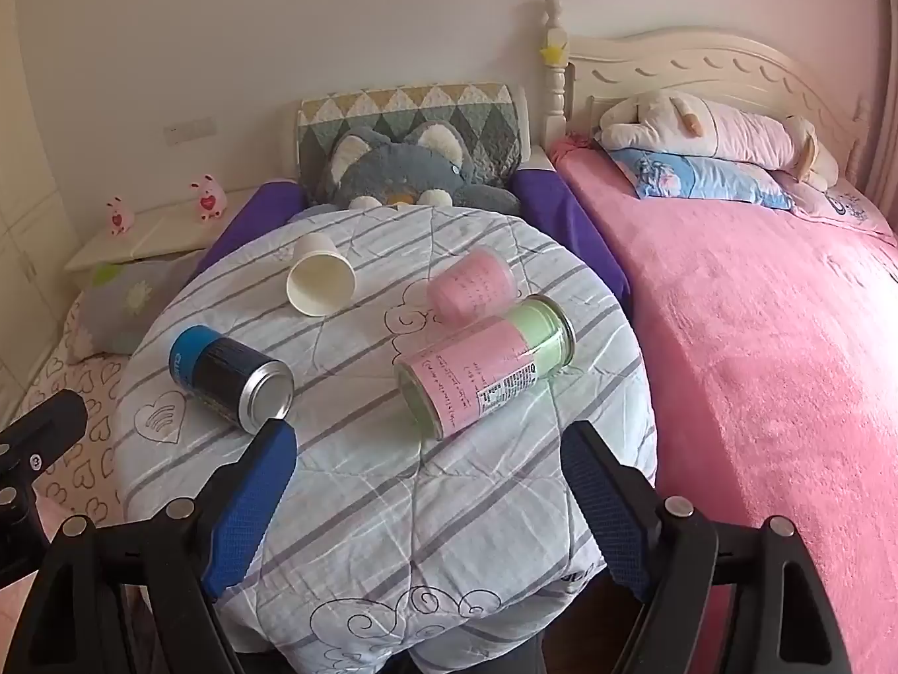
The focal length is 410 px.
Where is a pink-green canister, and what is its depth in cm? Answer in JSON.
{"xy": [472, 373], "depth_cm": 28.3}
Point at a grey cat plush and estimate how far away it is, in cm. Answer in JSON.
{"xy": [369, 170], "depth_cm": 104.3}
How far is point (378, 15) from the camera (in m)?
1.043
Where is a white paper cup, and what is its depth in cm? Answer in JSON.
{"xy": [321, 280], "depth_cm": 42.6}
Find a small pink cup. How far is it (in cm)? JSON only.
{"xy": [475, 286], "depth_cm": 37.5}
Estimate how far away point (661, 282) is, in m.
0.685
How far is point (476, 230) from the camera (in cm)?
54.3
